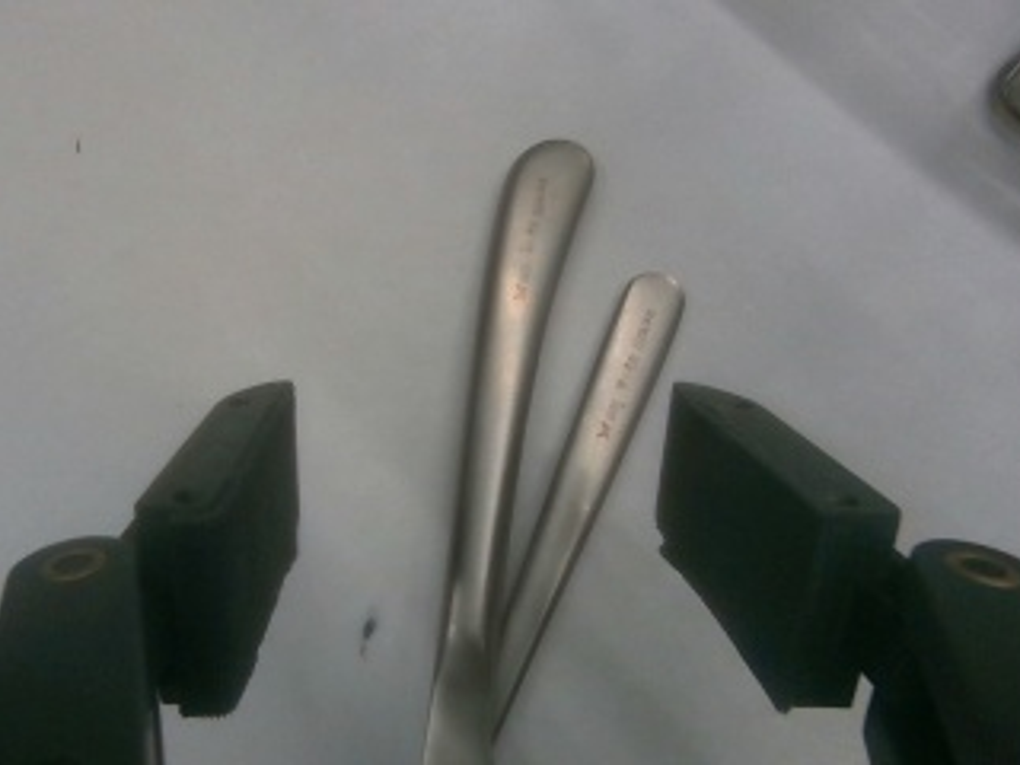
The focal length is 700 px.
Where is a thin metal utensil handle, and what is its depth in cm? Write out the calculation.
Location: (635, 345)
Endpoints: (497, 707), (663, 275)
Apparent span = sqrt((663 - 497)^2 + (707 - 275)^2) = 463 px
Physical span ≈ 9.5 cm
Depth = focal length * physical span / apparent span = 700 * 9.5 / 463 = 14.4 cm
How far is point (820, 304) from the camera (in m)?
0.15
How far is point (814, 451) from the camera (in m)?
0.08
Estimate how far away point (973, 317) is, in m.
0.15
